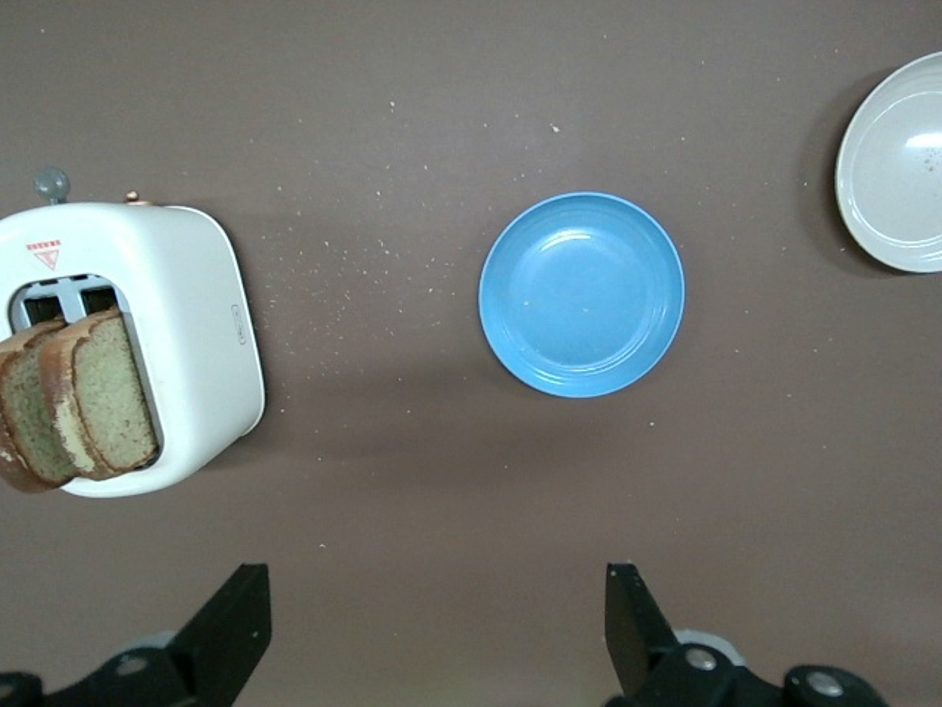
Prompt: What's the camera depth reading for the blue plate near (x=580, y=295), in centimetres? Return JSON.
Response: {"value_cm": 56.5}

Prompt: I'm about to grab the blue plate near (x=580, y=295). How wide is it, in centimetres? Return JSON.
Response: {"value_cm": 19.9}

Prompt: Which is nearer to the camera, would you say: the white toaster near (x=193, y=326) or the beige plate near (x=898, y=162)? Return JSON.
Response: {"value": "white toaster"}

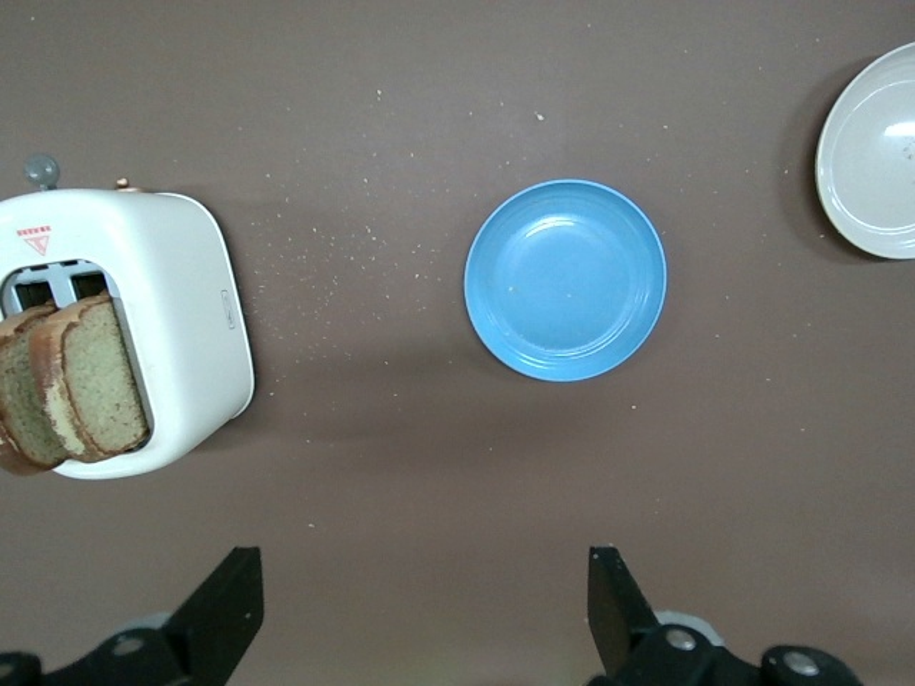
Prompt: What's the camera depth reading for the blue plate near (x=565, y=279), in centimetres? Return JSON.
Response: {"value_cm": 55.8}

